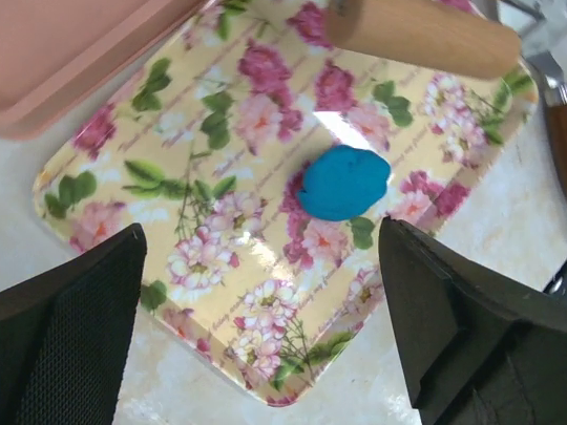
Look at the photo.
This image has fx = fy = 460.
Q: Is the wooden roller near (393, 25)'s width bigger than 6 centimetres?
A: no
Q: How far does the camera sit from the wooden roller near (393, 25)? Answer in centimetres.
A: The depth is 19.1 centimetres.
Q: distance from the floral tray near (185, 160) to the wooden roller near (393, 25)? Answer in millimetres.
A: roughly 151 millimetres
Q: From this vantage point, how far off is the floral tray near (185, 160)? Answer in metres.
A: Close to 0.284 metres.
